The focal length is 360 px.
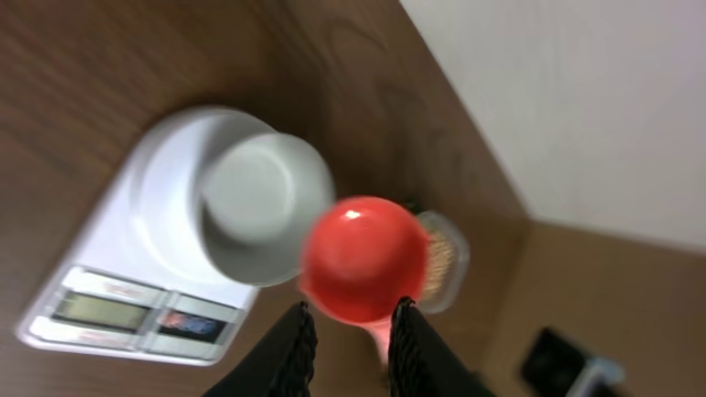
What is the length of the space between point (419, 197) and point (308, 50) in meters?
0.284

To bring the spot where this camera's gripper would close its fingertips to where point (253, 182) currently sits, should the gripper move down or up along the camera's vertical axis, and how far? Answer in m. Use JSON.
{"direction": "up", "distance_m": 0.048}

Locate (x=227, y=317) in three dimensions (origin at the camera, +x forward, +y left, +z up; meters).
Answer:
(0.335, 0.121, -0.111)

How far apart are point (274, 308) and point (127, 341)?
14.8cm

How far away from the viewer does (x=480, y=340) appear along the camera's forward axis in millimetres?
845

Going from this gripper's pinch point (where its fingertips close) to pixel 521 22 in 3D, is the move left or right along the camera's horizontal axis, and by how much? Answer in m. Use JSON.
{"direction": "right", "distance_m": 0.188}

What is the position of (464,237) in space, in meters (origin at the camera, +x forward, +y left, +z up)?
(0.691, -0.208, -0.074)

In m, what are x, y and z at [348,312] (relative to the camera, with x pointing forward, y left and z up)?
(0.182, 0.005, -0.058)

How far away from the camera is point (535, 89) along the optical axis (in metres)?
0.496

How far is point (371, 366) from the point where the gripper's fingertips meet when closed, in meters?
0.508

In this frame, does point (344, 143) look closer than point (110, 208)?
No

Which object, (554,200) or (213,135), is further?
(554,200)

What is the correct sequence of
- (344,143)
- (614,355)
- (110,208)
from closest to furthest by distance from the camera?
(110,208) < (344,143) < (614,355)

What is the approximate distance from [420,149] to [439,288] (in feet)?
0.689

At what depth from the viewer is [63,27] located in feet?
0.761

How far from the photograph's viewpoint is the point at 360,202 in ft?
0.600

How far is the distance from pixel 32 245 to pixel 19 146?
0.067 metres

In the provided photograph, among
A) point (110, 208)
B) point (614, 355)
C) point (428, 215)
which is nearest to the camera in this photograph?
point (110, 208)

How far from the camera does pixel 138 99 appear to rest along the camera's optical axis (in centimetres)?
26.9

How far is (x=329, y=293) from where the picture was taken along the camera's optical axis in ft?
0.598

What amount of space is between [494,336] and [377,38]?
766 mm

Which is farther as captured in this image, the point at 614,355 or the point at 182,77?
the point at 614,355

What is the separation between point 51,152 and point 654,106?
1.993 ft

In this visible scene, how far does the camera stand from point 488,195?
730 mm

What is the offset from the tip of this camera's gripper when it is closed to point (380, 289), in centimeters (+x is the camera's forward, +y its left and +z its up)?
(9.3, -1.3, -1.4)

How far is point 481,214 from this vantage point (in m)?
0.725

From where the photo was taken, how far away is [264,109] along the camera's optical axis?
1.126ft
